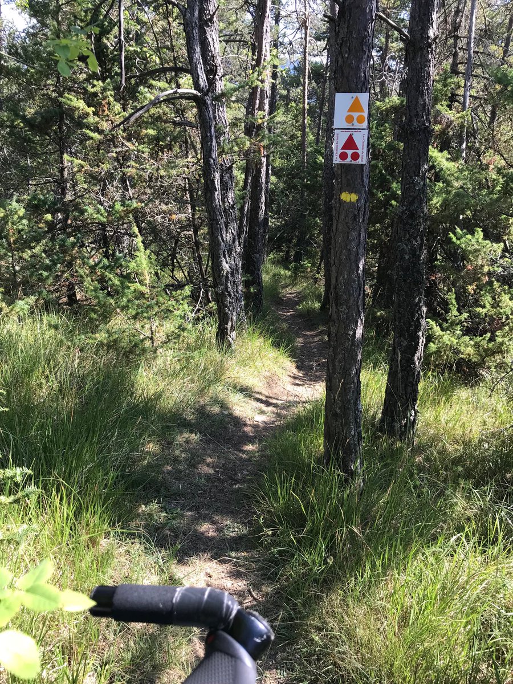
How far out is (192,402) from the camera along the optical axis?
5086 millimetres

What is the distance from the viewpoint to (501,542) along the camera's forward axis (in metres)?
2.75

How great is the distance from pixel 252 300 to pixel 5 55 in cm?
805

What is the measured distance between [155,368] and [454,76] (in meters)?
8.90

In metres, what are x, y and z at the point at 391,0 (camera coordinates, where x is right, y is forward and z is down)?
(4.63, 14.77, -11.75)

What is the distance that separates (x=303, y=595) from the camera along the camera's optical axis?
275cm

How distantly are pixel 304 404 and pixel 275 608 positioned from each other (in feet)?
9.84

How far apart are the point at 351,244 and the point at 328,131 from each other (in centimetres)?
782

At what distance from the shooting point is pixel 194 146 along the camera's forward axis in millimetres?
7195

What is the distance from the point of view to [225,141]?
6.47 metres

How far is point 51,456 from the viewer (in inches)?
123

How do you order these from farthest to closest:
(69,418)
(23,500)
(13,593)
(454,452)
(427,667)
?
(454,452) > (69,418) > (23,500) > (427,667) > (13,593)

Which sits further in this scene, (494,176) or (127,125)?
(494,176)

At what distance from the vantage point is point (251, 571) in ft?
9.98

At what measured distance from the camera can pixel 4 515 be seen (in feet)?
8.16

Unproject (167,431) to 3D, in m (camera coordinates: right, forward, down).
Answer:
(-0.91, 4.41, 0.92)

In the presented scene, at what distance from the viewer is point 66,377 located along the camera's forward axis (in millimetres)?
4059

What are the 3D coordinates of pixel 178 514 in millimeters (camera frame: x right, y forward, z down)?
(-636, 3490, 1400)

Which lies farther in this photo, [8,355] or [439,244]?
[439,244]

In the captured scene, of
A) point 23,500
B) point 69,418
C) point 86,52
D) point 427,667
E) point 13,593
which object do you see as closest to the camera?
point 13,593

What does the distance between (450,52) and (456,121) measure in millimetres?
3161

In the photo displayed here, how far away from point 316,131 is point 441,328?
23.5 meters

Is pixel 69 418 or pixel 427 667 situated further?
pixel 69 418
